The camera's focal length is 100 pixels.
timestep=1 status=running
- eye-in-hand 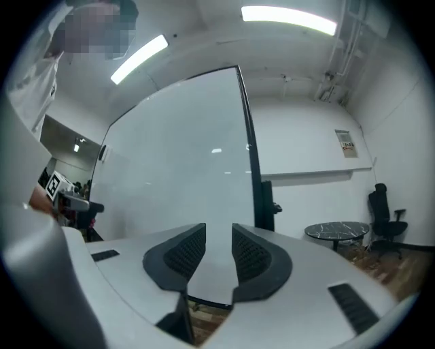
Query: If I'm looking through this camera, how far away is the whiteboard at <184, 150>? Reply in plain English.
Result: It's about 0.302 meters away.
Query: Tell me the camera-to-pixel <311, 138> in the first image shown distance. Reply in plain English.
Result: I'd estimate 1.326 meters.
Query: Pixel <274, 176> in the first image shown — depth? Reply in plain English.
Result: Maybe 1.414 meters.
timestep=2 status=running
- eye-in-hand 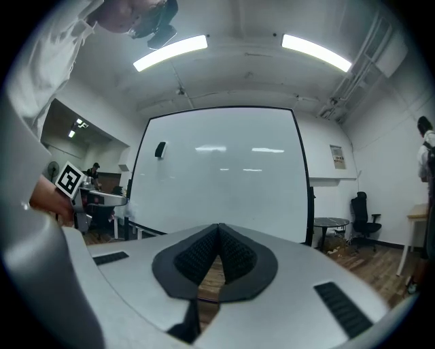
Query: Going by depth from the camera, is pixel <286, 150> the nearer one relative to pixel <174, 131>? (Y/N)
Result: Y
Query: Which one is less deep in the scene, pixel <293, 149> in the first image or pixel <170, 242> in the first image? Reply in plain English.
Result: Going with pixel <170, 242> in the first image.
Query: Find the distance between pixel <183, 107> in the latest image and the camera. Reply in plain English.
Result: Somewhere near 2.327 meters.
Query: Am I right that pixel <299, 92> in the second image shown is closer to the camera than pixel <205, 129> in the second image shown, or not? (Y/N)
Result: N
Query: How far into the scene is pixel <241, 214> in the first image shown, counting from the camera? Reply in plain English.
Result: Approximately 0.188 meters.
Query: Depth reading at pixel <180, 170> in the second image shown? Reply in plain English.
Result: The camera is 0.632 meters from pixel <180, 170> in the second image shown.
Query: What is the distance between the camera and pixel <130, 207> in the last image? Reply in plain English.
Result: 0.620 meters or so.
